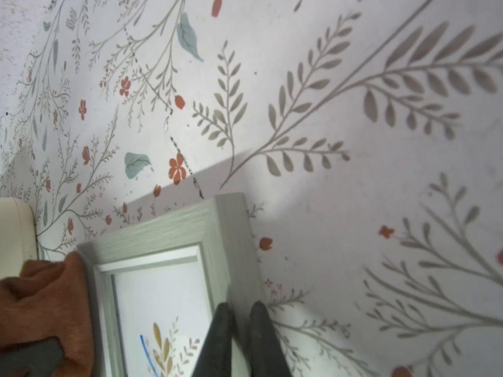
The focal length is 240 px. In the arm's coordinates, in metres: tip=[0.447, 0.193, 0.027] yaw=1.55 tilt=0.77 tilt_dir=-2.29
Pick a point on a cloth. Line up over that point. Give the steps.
Cloth: at (39, 306)
Going straight down, the gripper lands at: (245, 317)
Gap right in the picture ≈ -0.121 m
Gap up in the picture ≈ -0.019 m, ignoring height (the point only appears above the landing spot because of the viewpoint)
Picture right, in the arm's axes = (cos(yaw), sin(yaw)) = (cos(1.55), sin(1.55)) = (0.021, 1.000)
Picture up, in the arm's axes = (-sin(yaw), cos(yaw)) = (-1.000, 0.021)
Move = gap right * picture right + gap up * picture up = -0.121 * (0.021, 1.000) + (-0.019) * (-1.000, 0.021) = (0.016, -0.121) m
Target = tip + move = (0.447, 0.193) + (0.016, -0.121) = (0.463, 0.072) m
Distance to move = sqrt(0.016^2 + (-0.121)^2) = 0.122 m
Lined up already (within 0.02 m)? 0.122 >= 0.02, so no
